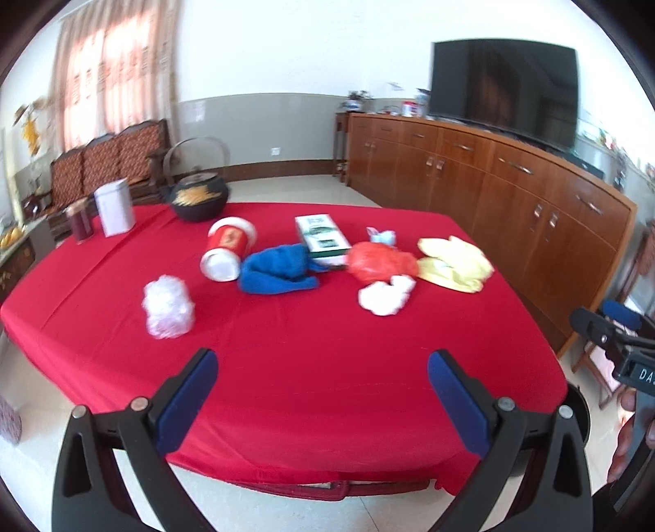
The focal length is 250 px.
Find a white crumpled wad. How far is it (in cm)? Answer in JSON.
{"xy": [385, 296], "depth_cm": 28.7}
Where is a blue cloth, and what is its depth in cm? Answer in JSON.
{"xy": [278, 268], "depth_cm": 31.6}
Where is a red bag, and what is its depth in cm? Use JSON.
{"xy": [380, 262], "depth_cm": 30.6}
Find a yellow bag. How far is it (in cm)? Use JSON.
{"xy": [455, 264], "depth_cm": 34.1}
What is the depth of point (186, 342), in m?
0.245
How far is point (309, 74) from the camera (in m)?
2.007
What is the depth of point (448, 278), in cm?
34.8
